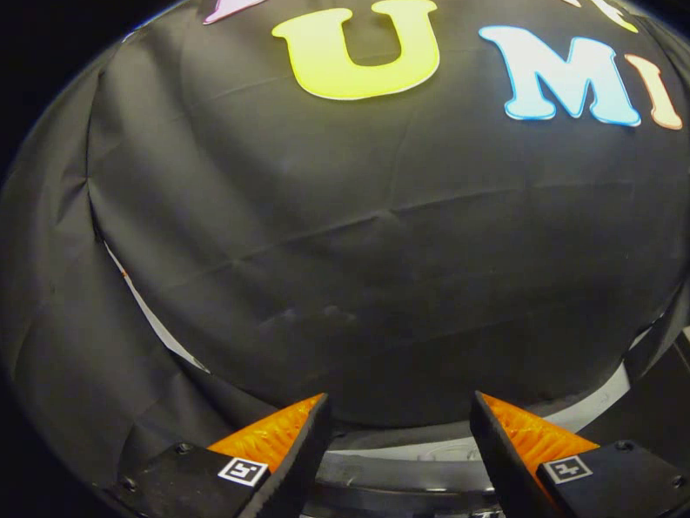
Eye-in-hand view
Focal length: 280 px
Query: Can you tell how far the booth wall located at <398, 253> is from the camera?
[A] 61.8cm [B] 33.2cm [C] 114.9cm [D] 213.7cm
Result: [A] 61.8cm
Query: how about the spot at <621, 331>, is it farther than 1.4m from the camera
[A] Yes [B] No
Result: [B] No
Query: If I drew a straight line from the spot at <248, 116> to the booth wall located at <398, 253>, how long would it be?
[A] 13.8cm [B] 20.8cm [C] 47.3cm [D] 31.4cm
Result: [C] 47.3cm
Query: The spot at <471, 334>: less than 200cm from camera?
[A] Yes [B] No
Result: [A] Yes
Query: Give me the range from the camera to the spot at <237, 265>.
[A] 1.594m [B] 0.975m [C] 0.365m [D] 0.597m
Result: [D] 0.597m
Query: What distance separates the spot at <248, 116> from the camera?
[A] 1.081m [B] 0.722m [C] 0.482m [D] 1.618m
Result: [C] 0.482m
